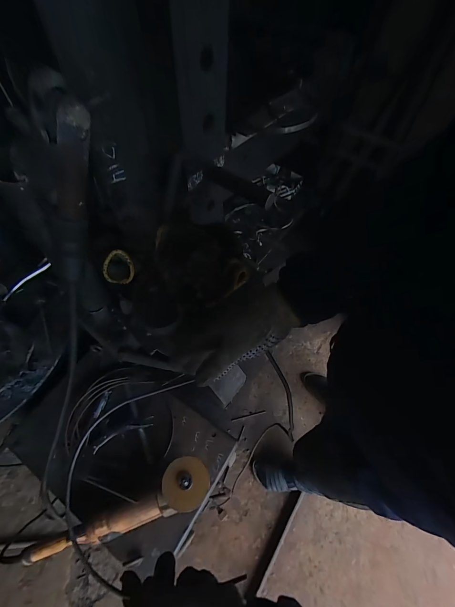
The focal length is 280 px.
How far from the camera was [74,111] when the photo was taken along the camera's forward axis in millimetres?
184

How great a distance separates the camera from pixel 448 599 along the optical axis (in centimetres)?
96.5

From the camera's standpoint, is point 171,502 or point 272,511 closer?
point 171,502

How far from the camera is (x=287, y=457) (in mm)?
1032

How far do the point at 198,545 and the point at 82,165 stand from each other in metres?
1.201

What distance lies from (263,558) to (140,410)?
73.3cm

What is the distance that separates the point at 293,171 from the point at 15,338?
4.075 ft

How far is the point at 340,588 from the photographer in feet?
3.111

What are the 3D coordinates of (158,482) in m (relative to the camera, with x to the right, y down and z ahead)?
(-0.159, 0.413, 0.645)

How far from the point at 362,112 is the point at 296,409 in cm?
128.7

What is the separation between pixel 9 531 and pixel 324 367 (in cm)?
136.5

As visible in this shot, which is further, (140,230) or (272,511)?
(272,511)

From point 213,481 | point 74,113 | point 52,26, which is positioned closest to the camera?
point 74,113

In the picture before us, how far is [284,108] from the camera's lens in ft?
2.119

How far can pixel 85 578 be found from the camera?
0.945 m

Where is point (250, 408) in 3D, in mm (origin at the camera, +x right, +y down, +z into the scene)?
(97, 452, 1203)

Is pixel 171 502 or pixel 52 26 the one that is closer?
pixel 52 26

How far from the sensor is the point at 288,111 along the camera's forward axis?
2.154 feet

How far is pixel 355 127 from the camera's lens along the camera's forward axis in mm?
1203

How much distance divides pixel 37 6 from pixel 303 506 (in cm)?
138.0

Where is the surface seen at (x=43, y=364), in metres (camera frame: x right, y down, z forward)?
(-0.320, 0.106, 0.486)

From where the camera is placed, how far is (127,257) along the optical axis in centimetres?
52.2

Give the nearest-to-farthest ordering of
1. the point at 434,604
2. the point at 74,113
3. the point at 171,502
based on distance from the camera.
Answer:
the point at 74,113 → the point at 171,502 → the point at 434,604
